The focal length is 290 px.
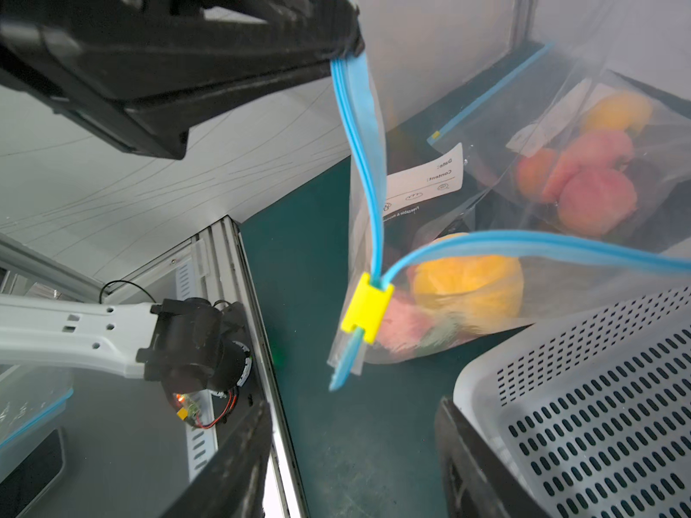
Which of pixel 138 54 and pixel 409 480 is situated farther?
pixel 409 480

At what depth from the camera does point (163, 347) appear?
0.30 metres

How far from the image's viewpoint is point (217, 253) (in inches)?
22.33

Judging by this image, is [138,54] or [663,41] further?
[663,41]

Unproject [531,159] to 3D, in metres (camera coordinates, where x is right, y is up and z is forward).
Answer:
(0.258, 0.129, 0.398)

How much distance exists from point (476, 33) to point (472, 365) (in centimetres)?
59.2

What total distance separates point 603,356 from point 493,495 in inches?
12.89

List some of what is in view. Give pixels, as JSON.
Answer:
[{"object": "yellow slider", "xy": [368, 309]}]

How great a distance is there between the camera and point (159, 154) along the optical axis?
0.401 ft

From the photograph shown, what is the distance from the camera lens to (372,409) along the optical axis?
0.36 metres

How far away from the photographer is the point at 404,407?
34.8 cm

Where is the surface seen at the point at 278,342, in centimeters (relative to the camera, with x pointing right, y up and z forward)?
(-10.0, -11.7, 44.0)

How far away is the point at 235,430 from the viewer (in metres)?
0.09

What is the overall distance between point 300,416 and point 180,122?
1.181 feet

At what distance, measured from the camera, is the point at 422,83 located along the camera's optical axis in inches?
22.61

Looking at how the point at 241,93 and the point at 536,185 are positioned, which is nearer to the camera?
the point at 241,93

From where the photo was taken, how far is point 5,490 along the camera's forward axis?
442mm

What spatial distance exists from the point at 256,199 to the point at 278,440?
421 millimetres
